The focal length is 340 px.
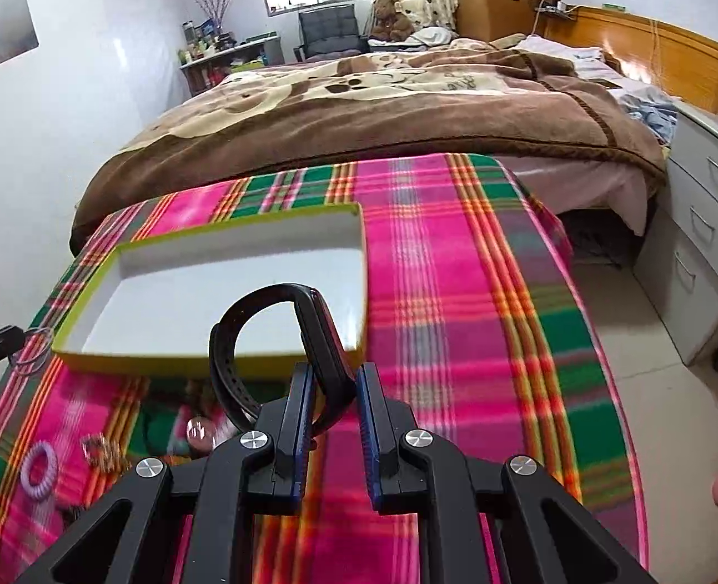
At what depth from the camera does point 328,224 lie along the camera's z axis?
297 mm

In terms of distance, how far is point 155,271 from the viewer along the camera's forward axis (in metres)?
0.315

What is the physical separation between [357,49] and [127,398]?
265.7 centimetres

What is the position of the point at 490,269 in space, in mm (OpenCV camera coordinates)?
(105, -18, 258)

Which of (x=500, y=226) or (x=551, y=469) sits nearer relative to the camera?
(x=551, y=469)

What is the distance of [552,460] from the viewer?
15.1 cm

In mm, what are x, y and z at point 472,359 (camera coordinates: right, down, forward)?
(72, 42, 206)

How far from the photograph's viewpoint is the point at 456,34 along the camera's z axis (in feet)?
6.638

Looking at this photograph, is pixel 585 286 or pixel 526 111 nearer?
pixel 526 111

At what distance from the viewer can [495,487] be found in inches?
2.49

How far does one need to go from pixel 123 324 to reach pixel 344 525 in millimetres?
263

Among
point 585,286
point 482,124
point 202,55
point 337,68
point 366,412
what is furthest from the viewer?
point 202,55

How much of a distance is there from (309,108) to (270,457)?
0.908 meters

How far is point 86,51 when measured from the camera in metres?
1.065

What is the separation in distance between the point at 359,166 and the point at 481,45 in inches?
52.03

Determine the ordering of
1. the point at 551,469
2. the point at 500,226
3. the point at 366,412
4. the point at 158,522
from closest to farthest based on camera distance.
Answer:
1. the point at 158,522
2. the point at 366,412
3. the point at 551,469
4. the point at 500,226

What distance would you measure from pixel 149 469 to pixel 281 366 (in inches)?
5.50

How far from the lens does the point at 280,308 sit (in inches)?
10.05

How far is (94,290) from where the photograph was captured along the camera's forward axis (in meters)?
0.276

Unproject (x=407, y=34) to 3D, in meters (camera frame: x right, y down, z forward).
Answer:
(0.416, -1.943, 2.040)

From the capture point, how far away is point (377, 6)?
76.43 inches

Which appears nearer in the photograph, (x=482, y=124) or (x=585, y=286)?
(x=482, y=124)

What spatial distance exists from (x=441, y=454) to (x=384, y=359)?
145 mm
